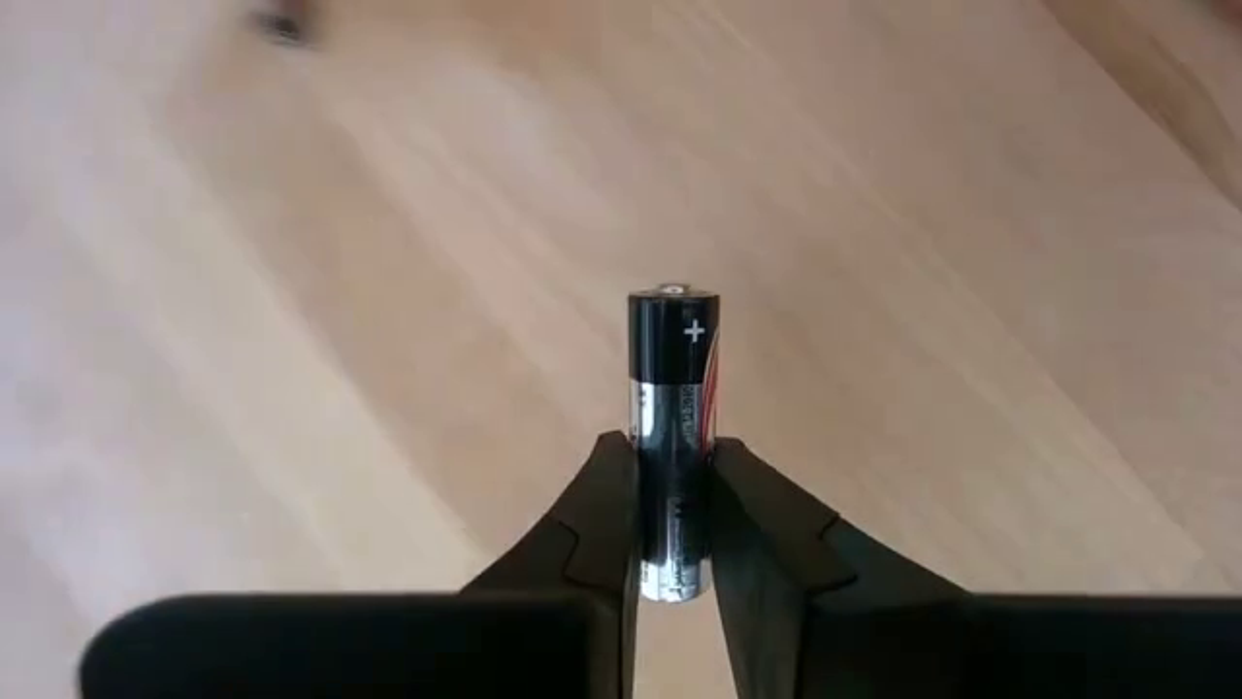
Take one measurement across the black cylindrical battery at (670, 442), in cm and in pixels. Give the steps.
Physical size ≈ 1.1 cm
Endpoints: (635, 442), (711, 442)
Size in the image = 711 - 635 = 76 px
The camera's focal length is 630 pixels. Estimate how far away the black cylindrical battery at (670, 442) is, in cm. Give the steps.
Distance = focal length * physical size / size in the image = 630 * 1.1 / 76 = 9.1 cm
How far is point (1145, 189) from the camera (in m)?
0.13
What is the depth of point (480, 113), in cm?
16.3
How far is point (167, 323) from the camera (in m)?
0.20
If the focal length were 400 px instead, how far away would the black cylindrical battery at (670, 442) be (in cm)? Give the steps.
Distance = focal length * physical size / size in the image = 400 * 1.1 / 76 = 5.8 cm
